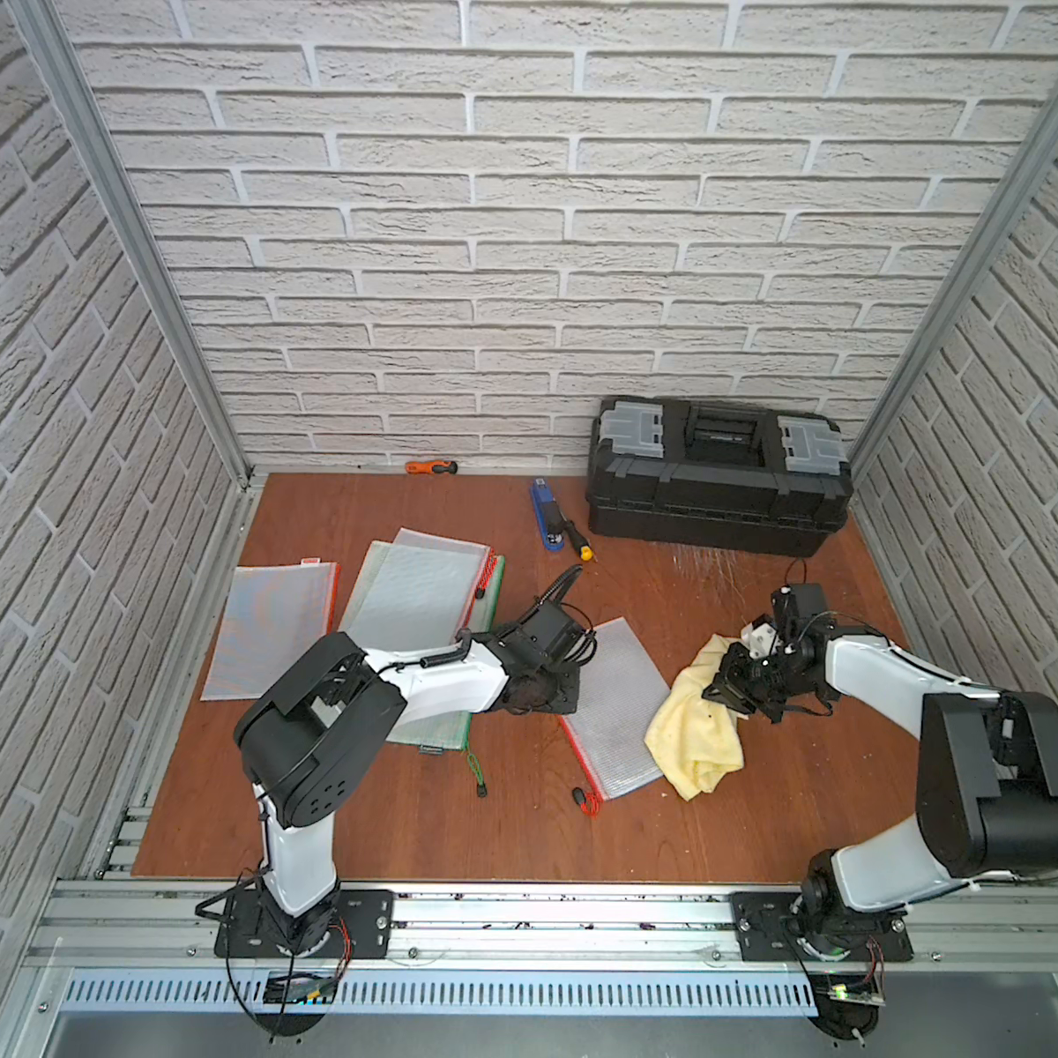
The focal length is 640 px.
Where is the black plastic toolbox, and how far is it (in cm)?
(664, 469), 100.3 cm
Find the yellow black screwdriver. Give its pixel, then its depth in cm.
(584, 549), 109.3 cm
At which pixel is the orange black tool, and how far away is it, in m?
(411, 467), 1.237 m
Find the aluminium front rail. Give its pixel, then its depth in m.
(1038, 927), 0.769 m
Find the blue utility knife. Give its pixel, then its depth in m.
(549, 513), 1.158 m
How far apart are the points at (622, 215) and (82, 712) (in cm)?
97.9
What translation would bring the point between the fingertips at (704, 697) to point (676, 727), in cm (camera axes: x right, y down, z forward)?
-4.3, 3.9, -1.5
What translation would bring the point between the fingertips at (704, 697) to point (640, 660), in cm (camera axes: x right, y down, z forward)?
-7.9, -4.1, 6.7
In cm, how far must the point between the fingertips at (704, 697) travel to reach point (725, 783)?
11.7
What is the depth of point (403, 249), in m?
0.936
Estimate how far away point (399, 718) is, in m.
0.500
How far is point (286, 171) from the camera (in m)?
0.853
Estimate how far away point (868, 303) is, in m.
1.002
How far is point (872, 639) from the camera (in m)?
0.666
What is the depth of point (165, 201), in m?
0.880
